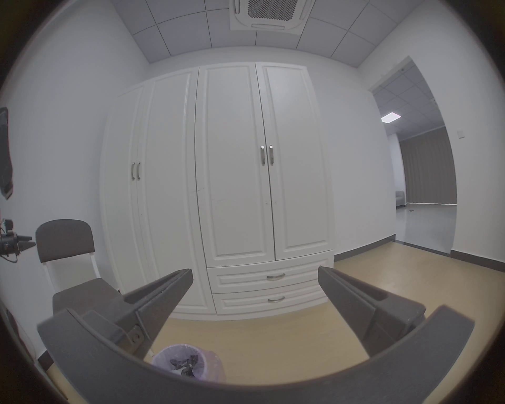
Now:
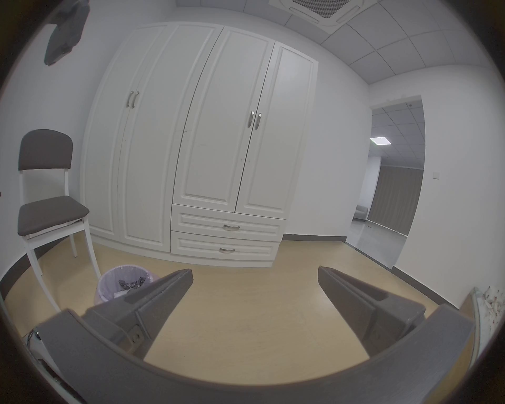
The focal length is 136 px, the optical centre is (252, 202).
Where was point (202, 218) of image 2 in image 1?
[242, 275]
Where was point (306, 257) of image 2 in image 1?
[361, 276]
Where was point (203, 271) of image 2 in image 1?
[254, 326]
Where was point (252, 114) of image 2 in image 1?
[262, 148]
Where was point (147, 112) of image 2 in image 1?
[154, 181]
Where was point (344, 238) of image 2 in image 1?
[393, 237]
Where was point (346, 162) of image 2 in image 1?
[370, 157]
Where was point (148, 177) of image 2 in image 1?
[175, 246]
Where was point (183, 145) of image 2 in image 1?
[201, 206]
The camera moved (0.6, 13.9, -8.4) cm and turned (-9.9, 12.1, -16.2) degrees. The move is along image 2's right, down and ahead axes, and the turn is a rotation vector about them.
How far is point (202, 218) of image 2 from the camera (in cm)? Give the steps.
Same point in image 1: (242, 275)
Lens distortion: too large to triangulate
Depth ~ 83.9 cm
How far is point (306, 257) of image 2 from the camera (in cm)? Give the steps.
Same point in image 1: (361, 276)
Lens distortion: too large to triangulate
Depth ~ 136.0 cm
